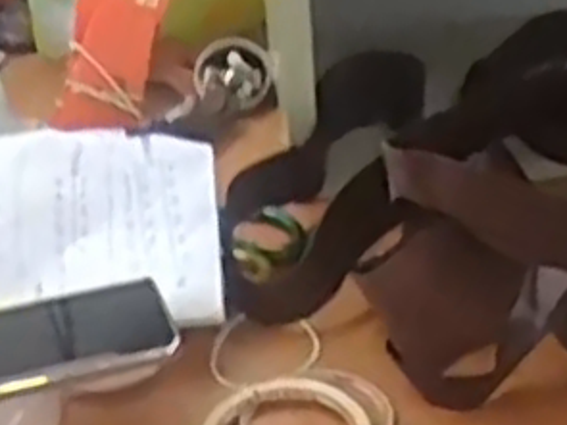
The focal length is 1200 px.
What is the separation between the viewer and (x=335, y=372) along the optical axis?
0.704m

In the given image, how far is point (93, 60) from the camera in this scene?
101.8 centimetres

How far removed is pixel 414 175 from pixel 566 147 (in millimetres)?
319

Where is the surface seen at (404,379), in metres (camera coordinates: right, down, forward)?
(0.067, 0.093, 0.677)

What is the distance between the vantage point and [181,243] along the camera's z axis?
74.6 cm

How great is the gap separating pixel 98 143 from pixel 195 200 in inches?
3.01

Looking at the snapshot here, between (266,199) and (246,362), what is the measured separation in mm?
143

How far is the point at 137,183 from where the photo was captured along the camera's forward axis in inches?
29.81

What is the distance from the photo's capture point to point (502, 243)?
651 mm

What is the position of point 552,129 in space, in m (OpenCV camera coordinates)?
(0.198, -0.061, 0.901)

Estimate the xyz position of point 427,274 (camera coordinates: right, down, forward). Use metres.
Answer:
(0.076, 0.033, 0.644)

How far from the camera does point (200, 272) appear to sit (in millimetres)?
737

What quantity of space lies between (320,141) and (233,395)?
0.363m

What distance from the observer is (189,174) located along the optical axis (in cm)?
75.5

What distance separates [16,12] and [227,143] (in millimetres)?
371

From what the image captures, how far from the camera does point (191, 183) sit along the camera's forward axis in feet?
2.473

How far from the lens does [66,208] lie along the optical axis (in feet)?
2.469
